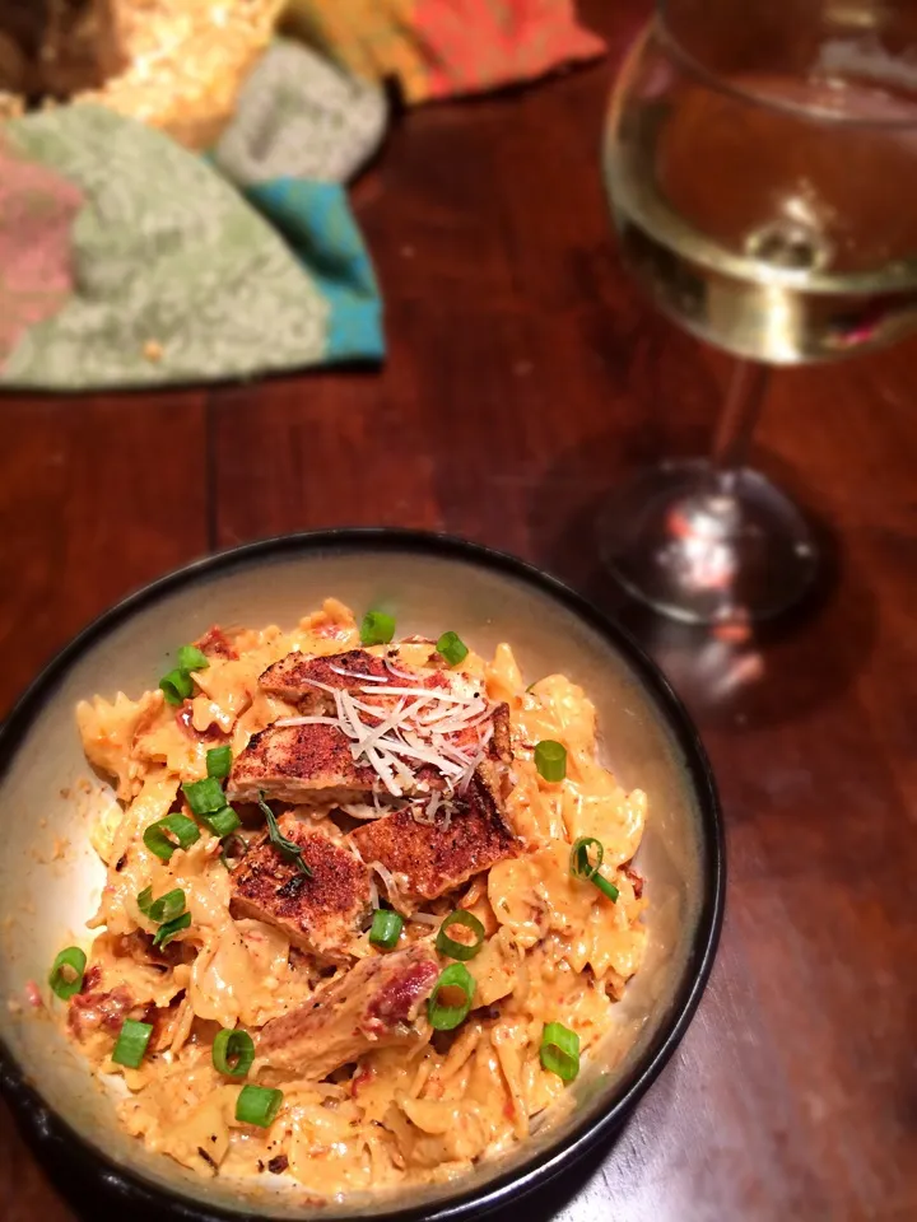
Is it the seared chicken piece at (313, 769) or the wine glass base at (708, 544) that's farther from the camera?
The wine glass base.

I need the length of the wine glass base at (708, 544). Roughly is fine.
3 inches.

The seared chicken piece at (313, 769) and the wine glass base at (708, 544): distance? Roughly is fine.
8 inches.

